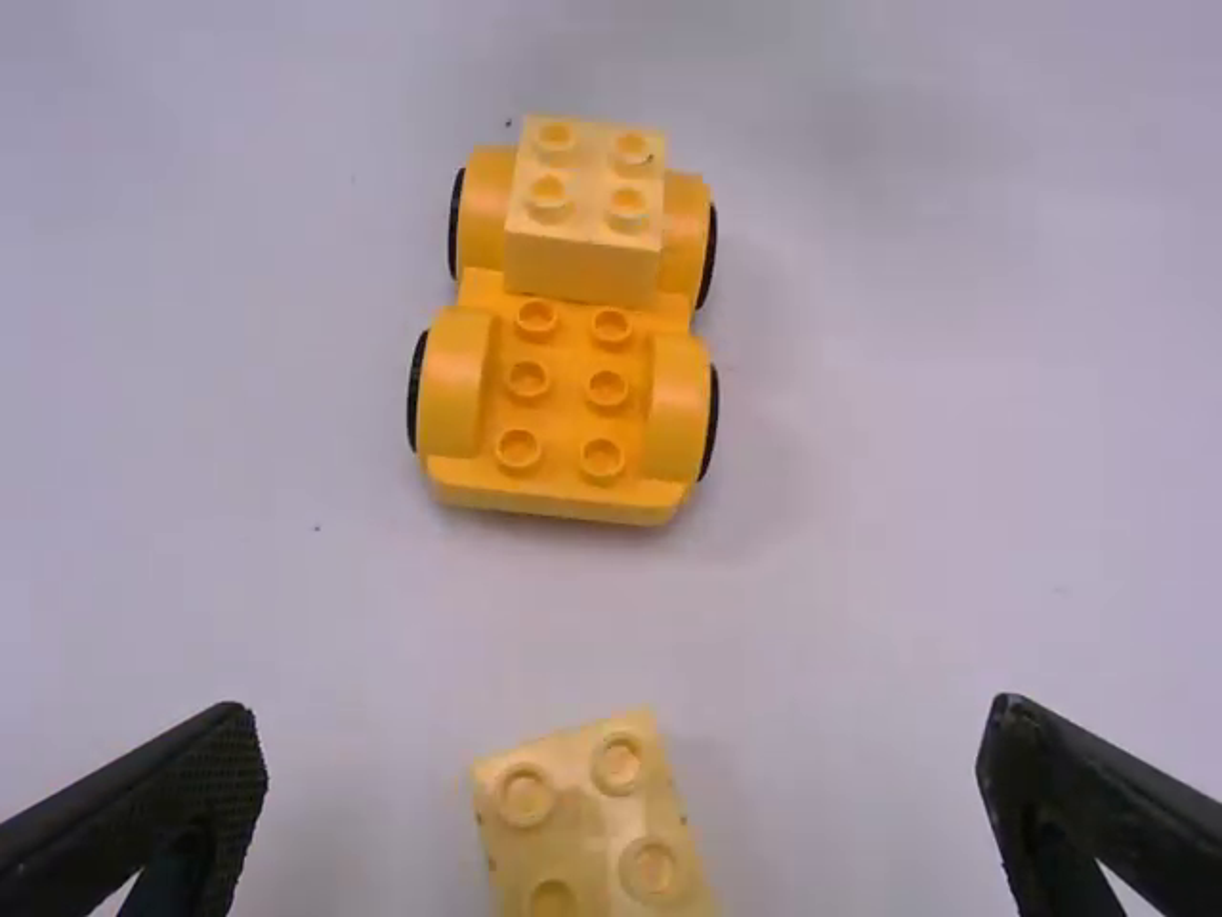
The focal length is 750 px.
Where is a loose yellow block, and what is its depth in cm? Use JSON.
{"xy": [589, 824], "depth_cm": 11.7}
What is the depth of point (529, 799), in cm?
11.8
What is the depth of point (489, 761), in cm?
11.9
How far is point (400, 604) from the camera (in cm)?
15.0
